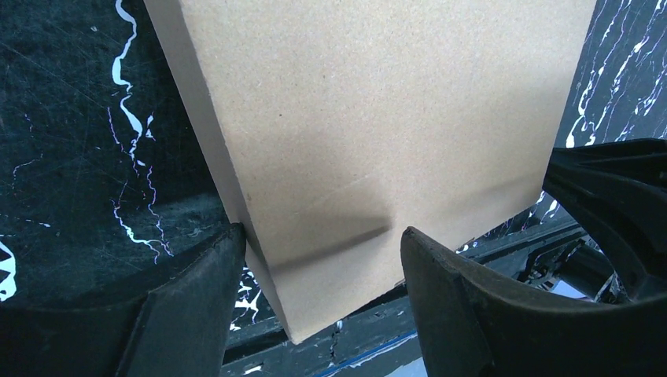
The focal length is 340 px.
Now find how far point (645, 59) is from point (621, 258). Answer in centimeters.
28.3 cm
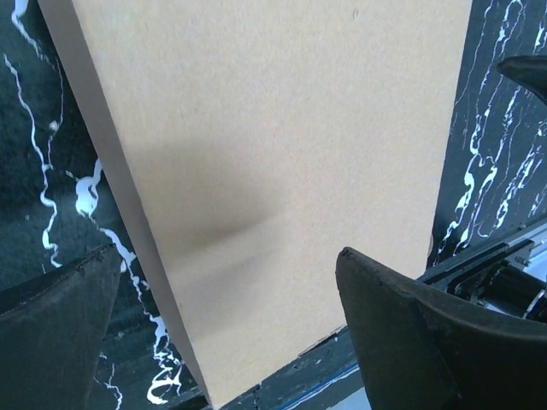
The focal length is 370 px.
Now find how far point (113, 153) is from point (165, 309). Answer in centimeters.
9.4 cm
